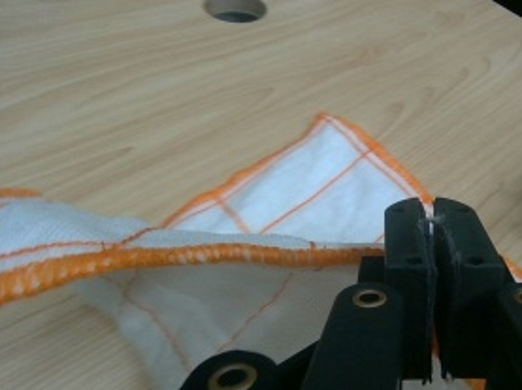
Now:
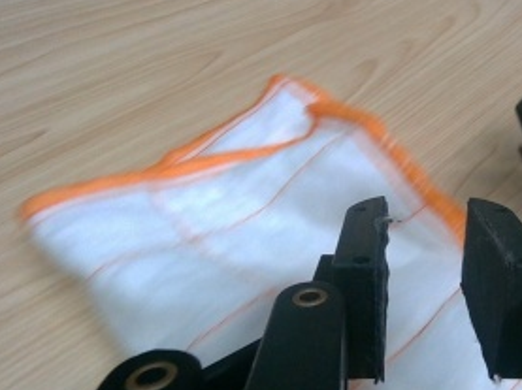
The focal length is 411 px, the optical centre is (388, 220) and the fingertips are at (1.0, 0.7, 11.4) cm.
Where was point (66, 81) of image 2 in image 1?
[146, 107]
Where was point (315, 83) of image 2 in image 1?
[353, 121]
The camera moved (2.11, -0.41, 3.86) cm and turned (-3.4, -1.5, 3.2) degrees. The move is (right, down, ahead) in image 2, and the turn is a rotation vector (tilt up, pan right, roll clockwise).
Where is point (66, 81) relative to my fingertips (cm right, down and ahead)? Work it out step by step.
Same point in image 1: (146, 107)
Lens distortion: small
With the camera's turn undone = (146, 107) rotated by (3.4, 1.5, -3.2) degrees = (150, 96)
Shift in x = 150 − 66 = 84 px
Pixels from centre = 150 − 388 = -238 px
Depth = (focal length × move right − pixels from centre × move ahead) / shift = (411 × 2.11 − (-238) × 3.86) / 84 = (867.21 − (-918.68)) / 84 = 1785.89 / 84 = 21.3 cm
Right of the camera ≈ -16.9 cm
Down from the camera ≈ -7.3 cm
Offset = (right, down, depth) − fingertips = (-16.9, -7.3, 21.3) − (1.0, 0.7, 11.4) = (-17.9, -8.0, 9.9) cm
Between the fingers? no
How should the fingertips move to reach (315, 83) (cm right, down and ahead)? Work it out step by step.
Same point in image 1: (353, 121)
Lens distortion: small
With the camera's turn undone = (353, 121) rotated by (3.4, 1.5, -3.2) degrees = (357, 97)
Shift in x = 357 − 315 = 42 px
Pixels from centre = 357 − 388 = -31 px
Depth = (focal length × move right − pixels from centre × move ahead) / shift = (411 × 2.11 − (-31) × 3.86) / 42 = (867.21 − (-119.66)) / 42 = 986.87 / 42 = 23.5 cm
Right of the camera = (x − centre x) × depth / focal length = (315 − 388) × 23.5 / 411 = -4.2 cm
Down from the camera = (y − centre y) × depth / focal length = (83 − 220) × 23.5 / 411 = -7.8 cm
Offset = (right, down, depth) − fingertips = (-4.2, -7.8, 23.5) − (1.0, 0.7, 11.4) = (-5.2, -8.5, 12.1) cm
Between the fingers? no
